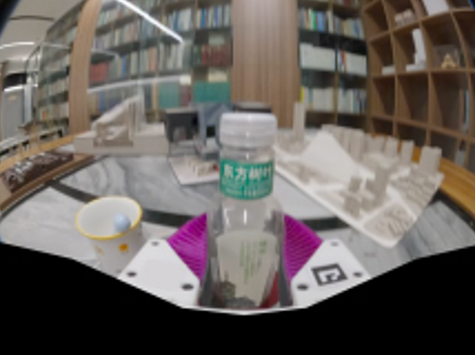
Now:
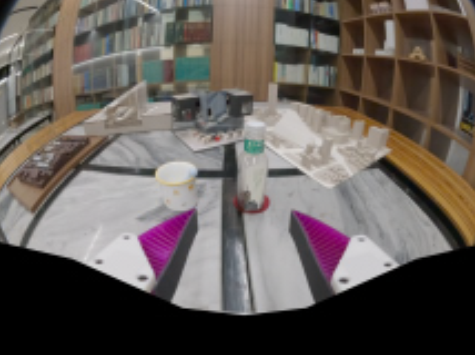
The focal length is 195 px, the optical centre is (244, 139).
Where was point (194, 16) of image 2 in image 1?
[213, 38]
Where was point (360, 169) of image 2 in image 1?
[423, 207]
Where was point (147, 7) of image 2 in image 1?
[164, 28]
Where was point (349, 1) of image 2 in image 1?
[372, 17]
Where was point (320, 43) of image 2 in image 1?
[348, 64]
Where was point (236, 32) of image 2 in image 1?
[258, 54]
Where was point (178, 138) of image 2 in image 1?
[170, 166]
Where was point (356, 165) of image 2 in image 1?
[417, 201]
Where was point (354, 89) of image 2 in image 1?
[386, 114]
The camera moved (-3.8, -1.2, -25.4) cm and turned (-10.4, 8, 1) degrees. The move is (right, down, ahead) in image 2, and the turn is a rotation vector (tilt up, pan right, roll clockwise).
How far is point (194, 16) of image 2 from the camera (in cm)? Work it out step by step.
Match in image 1: (213, 38)
Lens distortion: too large to triangulate
Depth ≈ 199.1 cm
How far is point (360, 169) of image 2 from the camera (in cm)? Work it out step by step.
Match in image 1: (423, 207)
Lens distortion: too large to triangulate
Depth ≈ 61.0 cm
